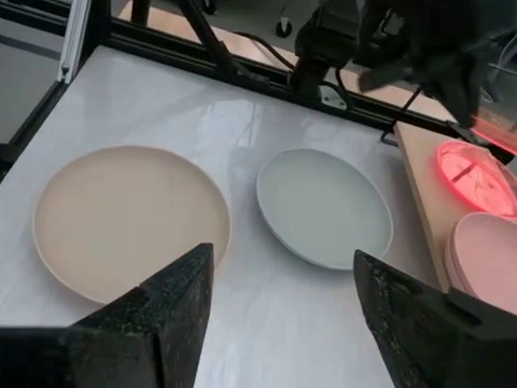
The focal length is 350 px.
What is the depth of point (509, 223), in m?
0.472
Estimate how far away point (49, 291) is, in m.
0.315
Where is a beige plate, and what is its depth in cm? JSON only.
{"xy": [131, 205], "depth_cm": 39.0}
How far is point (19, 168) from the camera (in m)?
0.380
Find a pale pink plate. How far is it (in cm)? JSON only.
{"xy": [515, 273], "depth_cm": 44.1}
